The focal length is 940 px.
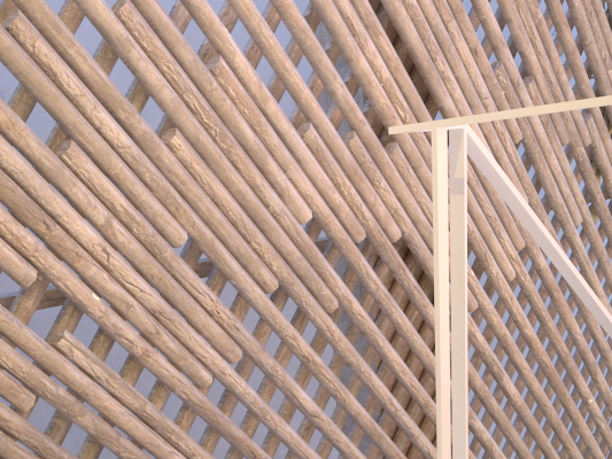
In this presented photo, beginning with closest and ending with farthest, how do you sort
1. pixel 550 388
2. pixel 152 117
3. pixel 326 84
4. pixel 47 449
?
1. pixel 47 449
2. pixel 326 84
3. pixel 550 388
4. pixel 152 117

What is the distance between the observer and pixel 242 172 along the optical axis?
184 cm

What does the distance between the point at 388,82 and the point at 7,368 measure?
41.1 inches

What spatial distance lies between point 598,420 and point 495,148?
1003 mm

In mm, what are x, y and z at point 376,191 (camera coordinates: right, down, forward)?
(143, -68, 2137)

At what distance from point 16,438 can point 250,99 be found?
2.43ft

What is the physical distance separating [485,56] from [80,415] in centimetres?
132

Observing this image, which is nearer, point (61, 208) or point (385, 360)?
point (61, 208)

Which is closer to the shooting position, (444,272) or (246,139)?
(444,272)

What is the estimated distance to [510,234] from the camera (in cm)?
254

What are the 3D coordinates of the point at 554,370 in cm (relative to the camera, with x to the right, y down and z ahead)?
(69, 38, 272)

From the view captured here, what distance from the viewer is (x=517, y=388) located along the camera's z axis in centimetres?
271

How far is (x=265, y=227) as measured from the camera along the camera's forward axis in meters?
1.87

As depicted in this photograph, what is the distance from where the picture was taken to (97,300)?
157 cm

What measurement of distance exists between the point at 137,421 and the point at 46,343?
0.72 ft

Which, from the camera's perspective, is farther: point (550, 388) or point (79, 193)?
point (550, 388)

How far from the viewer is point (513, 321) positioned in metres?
2.60

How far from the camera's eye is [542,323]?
8.84 ft

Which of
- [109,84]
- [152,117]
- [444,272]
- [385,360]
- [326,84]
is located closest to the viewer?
[444,272]

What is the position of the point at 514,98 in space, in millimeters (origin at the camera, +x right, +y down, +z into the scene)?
(485, -277, 2515)

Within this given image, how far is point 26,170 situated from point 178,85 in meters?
0.34

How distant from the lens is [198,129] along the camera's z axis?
175cm

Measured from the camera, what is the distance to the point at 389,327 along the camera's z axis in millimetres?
2303
